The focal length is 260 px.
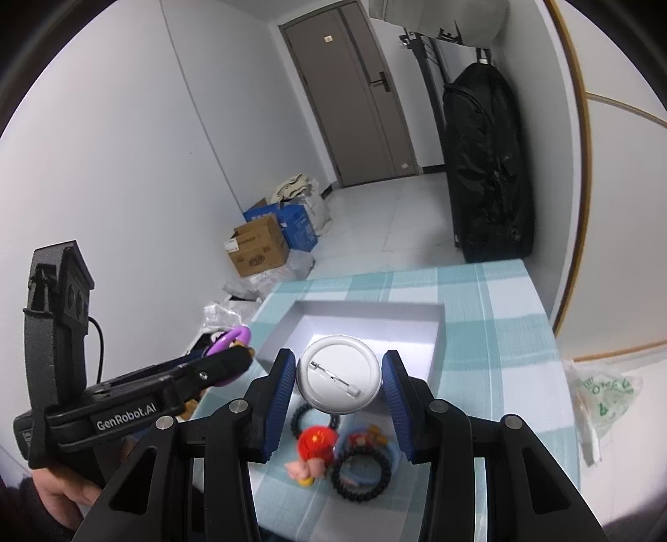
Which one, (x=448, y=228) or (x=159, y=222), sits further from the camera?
(x=448, y=228)

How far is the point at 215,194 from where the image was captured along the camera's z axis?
3.907 ft

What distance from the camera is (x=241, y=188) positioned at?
1.377 metres

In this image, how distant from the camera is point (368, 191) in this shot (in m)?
2.224

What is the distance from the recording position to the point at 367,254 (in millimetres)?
1335

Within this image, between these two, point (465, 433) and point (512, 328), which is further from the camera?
point (512, 328)

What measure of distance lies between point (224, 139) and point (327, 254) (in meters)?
0.942

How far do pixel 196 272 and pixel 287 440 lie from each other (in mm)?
1092

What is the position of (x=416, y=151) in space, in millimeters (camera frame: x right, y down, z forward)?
(728, -1301, 2112)

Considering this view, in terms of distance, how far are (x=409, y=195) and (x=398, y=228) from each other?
0.552 metres

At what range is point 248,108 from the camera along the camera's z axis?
137.4 centimetres

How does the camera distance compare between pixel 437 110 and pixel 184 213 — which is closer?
pixel 437 110

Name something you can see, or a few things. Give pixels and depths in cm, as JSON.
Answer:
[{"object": "white round pin badge", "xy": [340, 375], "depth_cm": 11.9}]

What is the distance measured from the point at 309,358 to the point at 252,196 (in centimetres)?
157.9

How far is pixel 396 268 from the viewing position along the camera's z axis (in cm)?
116.2

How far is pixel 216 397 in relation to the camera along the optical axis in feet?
0.986

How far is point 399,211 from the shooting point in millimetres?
1674

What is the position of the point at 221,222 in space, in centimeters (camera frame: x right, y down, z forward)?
(-63.1, -35.7, 123.8)
